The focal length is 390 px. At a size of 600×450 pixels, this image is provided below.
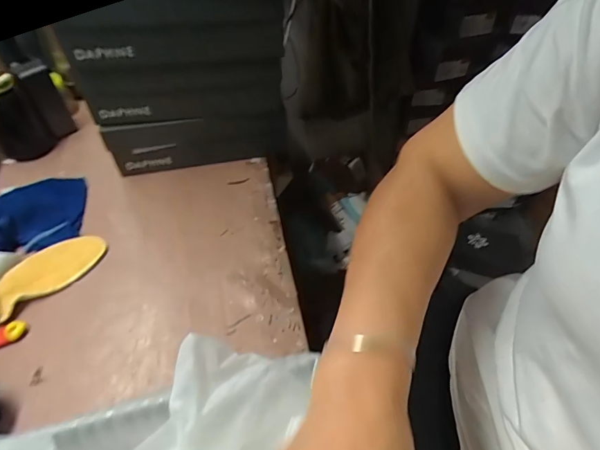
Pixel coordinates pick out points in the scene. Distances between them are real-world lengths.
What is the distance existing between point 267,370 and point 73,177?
54.9 cm

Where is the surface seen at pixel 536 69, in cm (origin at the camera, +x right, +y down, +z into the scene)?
(14.6, -9.6, 22.9)

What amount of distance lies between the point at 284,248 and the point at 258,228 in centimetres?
5.2

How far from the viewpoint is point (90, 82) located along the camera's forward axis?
566 millimetres

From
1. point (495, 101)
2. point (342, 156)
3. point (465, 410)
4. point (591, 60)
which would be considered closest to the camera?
point (591, 60)

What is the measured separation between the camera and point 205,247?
58.2cm

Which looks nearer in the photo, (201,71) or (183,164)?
(201,71)

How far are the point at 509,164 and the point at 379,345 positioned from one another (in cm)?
15.2

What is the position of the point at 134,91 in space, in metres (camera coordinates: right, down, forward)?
(-0.239, -0.195, 0.581)

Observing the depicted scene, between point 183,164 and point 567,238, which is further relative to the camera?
point 183,164

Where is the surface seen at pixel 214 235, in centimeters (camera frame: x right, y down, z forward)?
(-12.8, 1.7, 59.8)

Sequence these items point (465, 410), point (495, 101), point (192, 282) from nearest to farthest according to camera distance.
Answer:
point (495, 101) < point (465, 410) < point (192, 282)

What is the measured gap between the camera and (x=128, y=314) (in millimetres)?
506

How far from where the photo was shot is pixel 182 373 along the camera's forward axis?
0.324 meters

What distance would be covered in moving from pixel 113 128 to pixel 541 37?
585 millimetres

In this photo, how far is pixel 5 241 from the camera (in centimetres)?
55.4

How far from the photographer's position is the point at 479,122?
258mm

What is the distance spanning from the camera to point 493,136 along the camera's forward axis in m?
0.254

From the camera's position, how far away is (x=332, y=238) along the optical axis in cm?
101.7

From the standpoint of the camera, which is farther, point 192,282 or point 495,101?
point 192,282

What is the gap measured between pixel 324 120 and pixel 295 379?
0.769 metres

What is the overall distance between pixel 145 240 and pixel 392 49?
32.43 inches

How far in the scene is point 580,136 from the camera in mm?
220
